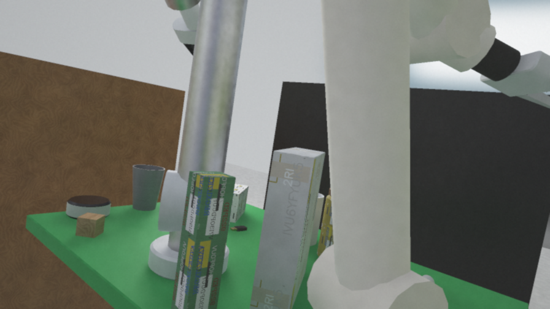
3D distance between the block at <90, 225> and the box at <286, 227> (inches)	16
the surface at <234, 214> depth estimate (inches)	34
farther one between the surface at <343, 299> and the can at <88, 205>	can at <88, 205>
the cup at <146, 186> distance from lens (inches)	33
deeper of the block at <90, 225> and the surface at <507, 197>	surface at <507, 197>
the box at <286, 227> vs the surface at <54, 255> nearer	box at <286, 227>
